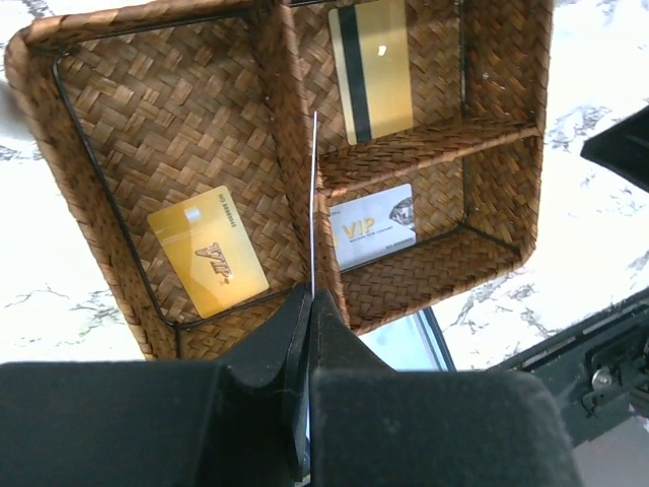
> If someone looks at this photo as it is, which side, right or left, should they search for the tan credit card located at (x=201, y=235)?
Left.
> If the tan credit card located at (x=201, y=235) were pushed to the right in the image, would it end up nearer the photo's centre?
Yes.
